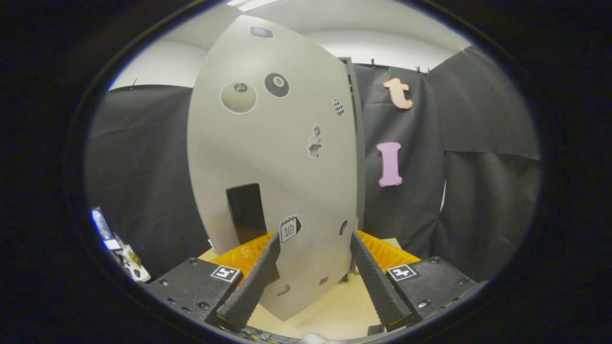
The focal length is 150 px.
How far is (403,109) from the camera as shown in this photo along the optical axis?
80.8 cm

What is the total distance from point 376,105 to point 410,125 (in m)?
0.283

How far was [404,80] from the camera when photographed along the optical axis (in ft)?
2.464

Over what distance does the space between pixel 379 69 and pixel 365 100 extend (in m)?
0.362

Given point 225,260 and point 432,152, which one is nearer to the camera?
point 225,260

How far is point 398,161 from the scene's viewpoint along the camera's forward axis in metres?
0.873

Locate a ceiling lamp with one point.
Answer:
[248, 4]

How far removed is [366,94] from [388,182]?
0.690m

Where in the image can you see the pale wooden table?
[330,310]

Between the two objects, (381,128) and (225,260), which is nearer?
(225,260)

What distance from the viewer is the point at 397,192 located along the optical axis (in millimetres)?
900

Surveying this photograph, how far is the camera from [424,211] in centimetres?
85.3

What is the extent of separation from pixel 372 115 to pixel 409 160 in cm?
41.4

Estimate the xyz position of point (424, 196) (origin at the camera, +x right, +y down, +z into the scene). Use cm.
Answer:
(79.8, 17.8, 84.4)

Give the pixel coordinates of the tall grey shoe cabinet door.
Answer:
(272, 157)

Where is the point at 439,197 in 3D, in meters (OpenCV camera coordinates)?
(0.940, 0.194, 0.807)

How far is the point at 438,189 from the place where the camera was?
2.648 ft

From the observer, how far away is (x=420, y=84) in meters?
0.715

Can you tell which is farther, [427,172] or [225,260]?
[427,172]

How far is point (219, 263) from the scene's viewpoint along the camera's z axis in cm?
8.1
